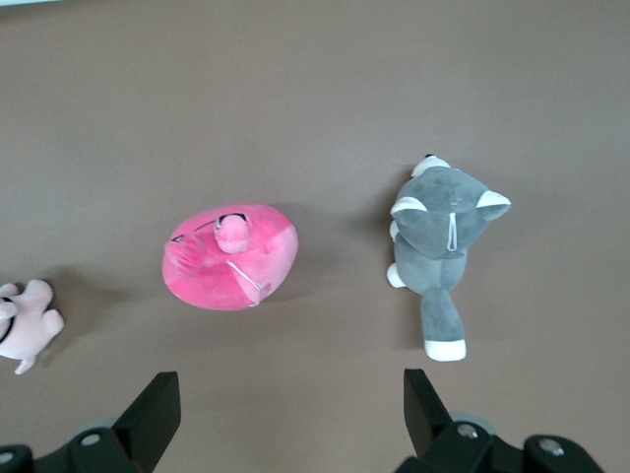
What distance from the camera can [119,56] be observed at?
594 millimetres

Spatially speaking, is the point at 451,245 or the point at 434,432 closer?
the point at 434,432

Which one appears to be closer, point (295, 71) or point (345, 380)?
point (295, 71)

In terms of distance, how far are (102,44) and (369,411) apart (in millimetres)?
729

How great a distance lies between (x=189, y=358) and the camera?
2.075ft

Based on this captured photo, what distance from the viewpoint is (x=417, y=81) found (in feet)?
1.91

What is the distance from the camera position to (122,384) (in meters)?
0.64

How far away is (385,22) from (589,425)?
723 millimetres

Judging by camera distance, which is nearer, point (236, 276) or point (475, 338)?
point (236, 276)

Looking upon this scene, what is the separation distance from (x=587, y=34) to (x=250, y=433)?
2.702 ft

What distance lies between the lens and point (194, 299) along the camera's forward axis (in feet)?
1.61

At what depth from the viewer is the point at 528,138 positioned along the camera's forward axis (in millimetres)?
584

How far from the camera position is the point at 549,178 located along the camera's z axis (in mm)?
588

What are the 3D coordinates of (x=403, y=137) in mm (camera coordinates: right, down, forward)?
(133, -156, 590)

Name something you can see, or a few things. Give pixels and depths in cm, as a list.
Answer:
- bright pink plush [232, 258]: 46.0 cm
- pale pink puppy plush [25, 324]: 56.9 cm
- grey husky plush [443, 246]: 46.9 cm

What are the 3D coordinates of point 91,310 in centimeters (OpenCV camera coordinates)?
(-37.8, 12.1, 63.0)

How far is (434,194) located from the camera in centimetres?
45.2

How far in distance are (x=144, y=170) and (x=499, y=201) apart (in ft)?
1.71
